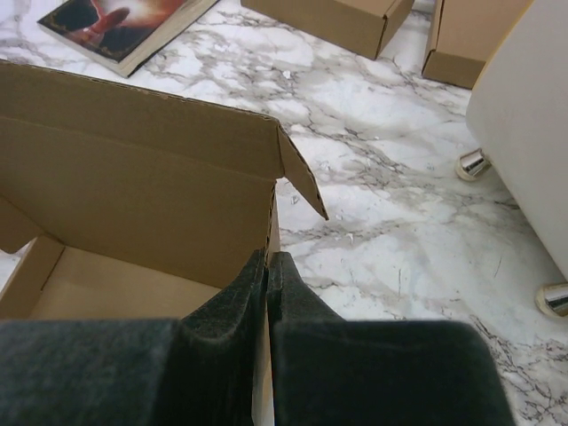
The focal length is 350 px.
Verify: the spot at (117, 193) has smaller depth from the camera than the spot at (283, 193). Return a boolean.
true
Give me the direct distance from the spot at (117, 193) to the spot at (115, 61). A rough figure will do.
The spot at (117, 193) and the spot at (115, 61) sit about 9in from each other.
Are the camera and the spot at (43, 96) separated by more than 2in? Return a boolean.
true
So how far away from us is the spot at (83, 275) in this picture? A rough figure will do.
The photo places the spot at (83, 275) at a depth of 11in.
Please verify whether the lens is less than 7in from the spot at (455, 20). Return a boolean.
false
